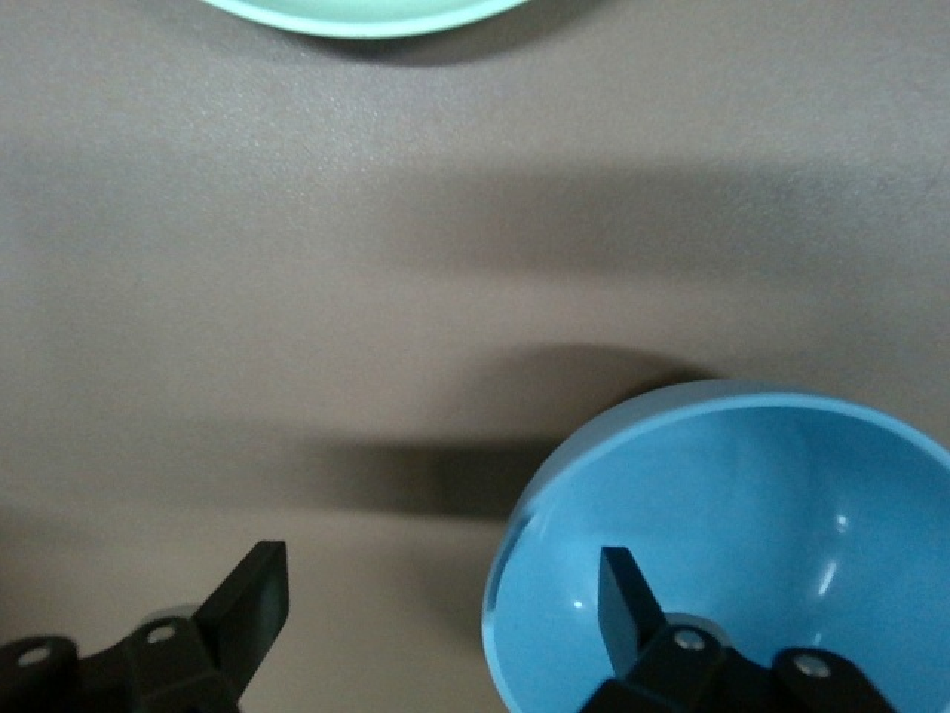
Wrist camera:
Is the blue bowl at (787, 490) found on the right side of the jaws from the camera's view? Reply YES or NO.
Answer:
YES
For alignment with the blue bowl at (787, 490), how much vertical motion in the tool frame does the gripper need?
Answer:
17 mm up
How much further along its pointing direction must the tool tip go to reach the level of the blue bowl at (787, 490)?
Answer:
Around 30 mm
